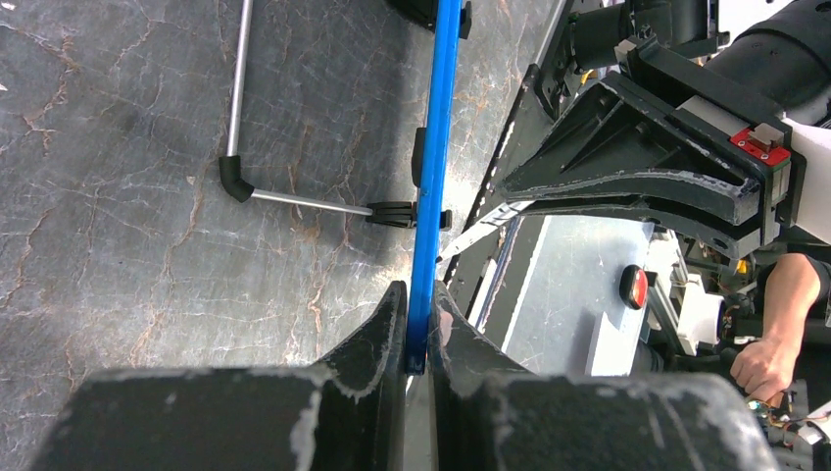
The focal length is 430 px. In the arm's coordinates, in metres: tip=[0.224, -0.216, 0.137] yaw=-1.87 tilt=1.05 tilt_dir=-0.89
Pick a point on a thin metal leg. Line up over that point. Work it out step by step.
Thin metal leg: pixel (234, 131)
Spot straight below the gripper: (256, 257)
Gap right in the picture: about -0.012 m
Gap up in the picture: about 0.069 m
Picture right, in the arm's axes = (cos(yaw), sin(yaw)) = (cos(-1.87), sin(-1.87)) = (-0.295, -0.956)
Picture up, in the arm's axes = (-sin(yaw), cos(yaw)) = (0.956, -0.295)
Move = gap right * picture right + gap up * picture up = -0.012 * (-0.295, -0.956) + 0.069 * (0.956, -0.295) = (0.070, -0.009) m
Target = tip + move = (0.224, -0.216) + (0.070, -0.009) = (0.294, -0.225) m
Distance to move = sqrt(0.070^2 + (-0.009)^2) = 0.071 m
Lined up to begin with (within 0.02 m)? 0.071 >= 0.02, so no
